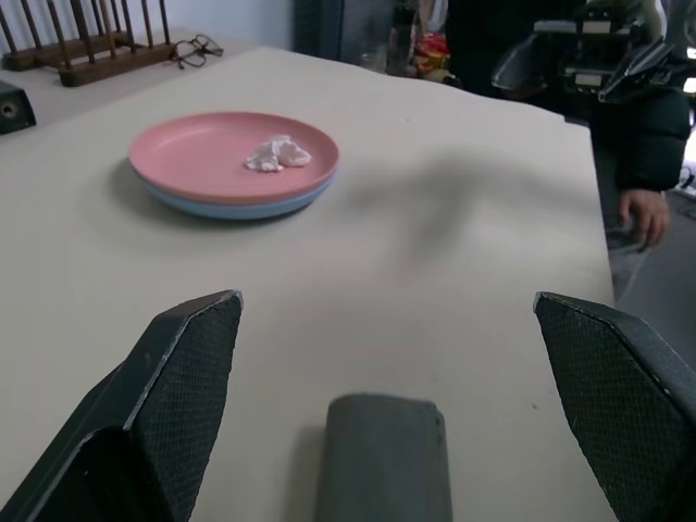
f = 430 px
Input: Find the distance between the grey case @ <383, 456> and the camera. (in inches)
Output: 7.3 inches
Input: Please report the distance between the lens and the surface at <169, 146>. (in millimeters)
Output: 425 millimeters
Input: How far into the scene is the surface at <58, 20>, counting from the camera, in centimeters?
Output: 61.1 centimeters
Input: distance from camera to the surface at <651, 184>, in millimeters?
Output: 888 millimeters
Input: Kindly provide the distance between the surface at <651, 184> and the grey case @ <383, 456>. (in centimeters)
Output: 97.3 centimeters
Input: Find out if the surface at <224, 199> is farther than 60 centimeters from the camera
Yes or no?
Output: No
